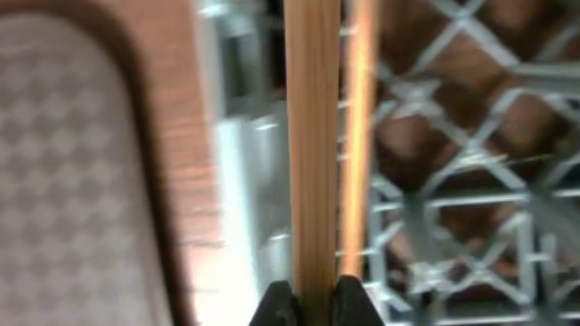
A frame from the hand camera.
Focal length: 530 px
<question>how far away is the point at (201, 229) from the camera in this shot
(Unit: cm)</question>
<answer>26.3 cm</answer>
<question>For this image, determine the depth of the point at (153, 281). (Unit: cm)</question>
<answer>27.0 cm</answer>
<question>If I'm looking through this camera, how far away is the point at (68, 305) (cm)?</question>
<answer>28.0 cm</answer>
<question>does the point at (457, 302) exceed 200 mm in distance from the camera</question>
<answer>yes</answer>
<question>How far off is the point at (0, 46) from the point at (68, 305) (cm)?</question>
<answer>13.4 cm</answer>
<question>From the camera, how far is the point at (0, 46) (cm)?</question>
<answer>26.0 cm</answer>
